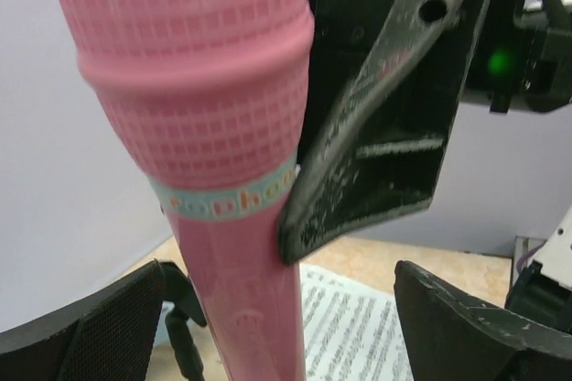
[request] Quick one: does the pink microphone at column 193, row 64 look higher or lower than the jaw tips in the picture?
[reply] Higher
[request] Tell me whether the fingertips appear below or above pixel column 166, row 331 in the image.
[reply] Above
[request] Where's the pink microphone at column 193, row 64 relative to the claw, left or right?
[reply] Left
